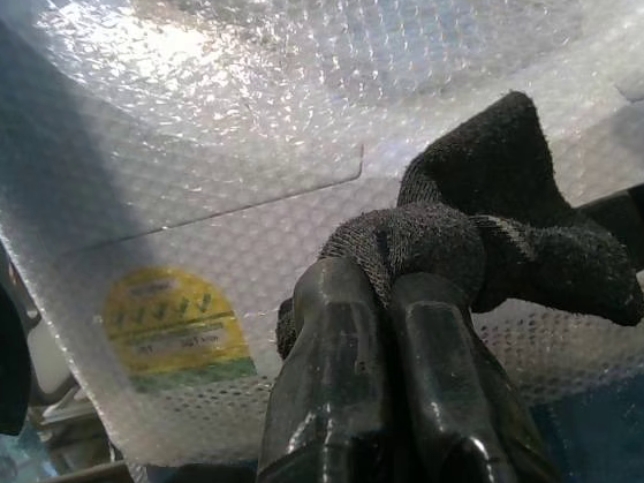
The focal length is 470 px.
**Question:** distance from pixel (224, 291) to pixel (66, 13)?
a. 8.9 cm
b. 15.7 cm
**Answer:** b. 15.7 cm

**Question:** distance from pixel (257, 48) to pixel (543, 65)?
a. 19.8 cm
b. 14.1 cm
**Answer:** b. 14.1 cm

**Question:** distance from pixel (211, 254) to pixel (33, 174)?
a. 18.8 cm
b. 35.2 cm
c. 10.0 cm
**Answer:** c. 10.0 cm

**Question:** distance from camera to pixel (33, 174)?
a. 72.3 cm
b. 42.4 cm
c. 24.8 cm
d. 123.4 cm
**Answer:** c. 24.8 cm

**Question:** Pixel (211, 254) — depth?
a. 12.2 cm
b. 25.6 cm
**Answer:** b. 25.6 cm

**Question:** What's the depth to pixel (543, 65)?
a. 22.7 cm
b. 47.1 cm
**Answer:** a. 22.7 cm

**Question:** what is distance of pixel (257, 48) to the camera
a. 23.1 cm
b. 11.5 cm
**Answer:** a. 23.1 cm

